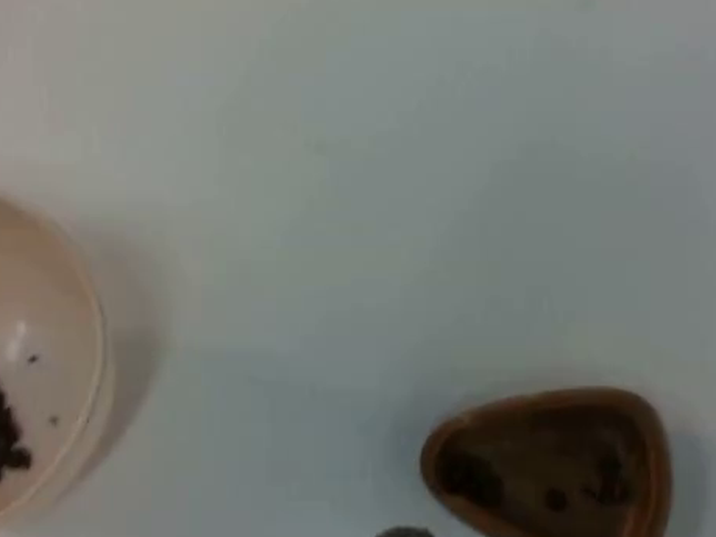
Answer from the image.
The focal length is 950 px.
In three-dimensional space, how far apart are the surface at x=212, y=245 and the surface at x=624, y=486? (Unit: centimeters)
21.1

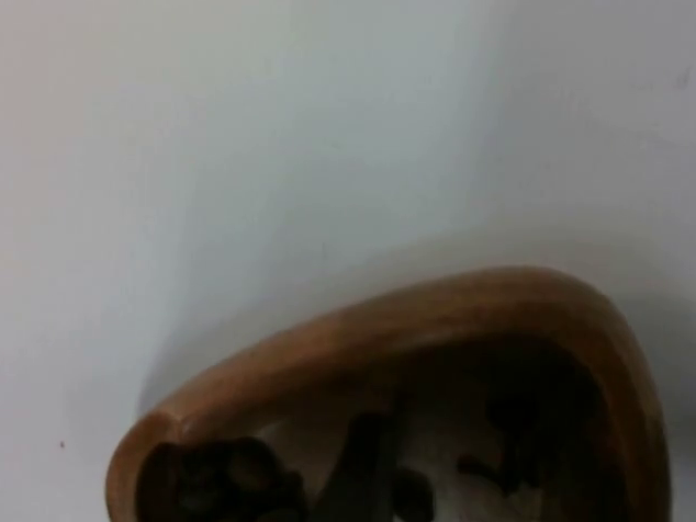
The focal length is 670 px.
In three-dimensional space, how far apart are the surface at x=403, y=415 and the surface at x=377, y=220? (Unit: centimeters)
3.7

